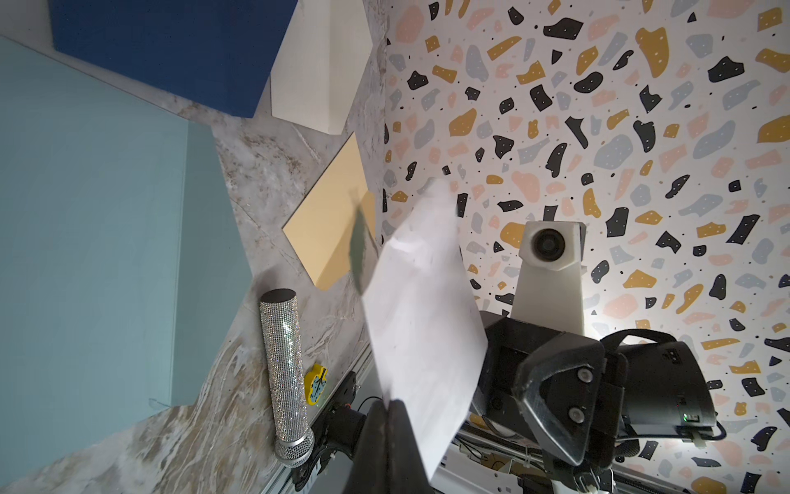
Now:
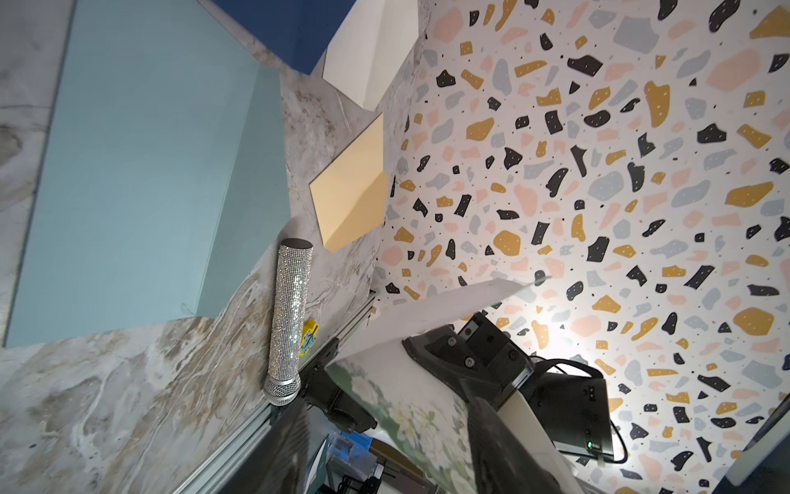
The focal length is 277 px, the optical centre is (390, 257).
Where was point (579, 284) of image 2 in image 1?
[604, 264]
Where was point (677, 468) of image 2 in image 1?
[760, 448]
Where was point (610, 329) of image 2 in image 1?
[649, 305]
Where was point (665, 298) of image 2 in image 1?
[706, 260]
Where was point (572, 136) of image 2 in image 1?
[564, 108]
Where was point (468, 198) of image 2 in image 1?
[464, 196]
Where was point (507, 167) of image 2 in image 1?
[500, 155]
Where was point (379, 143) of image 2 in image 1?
[357, 163]
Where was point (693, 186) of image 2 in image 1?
[715, 131]
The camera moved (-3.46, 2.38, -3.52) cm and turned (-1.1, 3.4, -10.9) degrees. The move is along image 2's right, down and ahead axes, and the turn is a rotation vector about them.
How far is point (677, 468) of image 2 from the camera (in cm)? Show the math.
Same point in image 1: (760, 448)
Lens distortion: small, but non-square pixels can throw off triangulation
Estimated depth ≈ 67.7 cm
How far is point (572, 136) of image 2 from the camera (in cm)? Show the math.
Same point in image 1: (564, 108)
Lens distortion: small, but non-square pixels can throw off triangulation
Estimated depth ≈ 56.9 cm
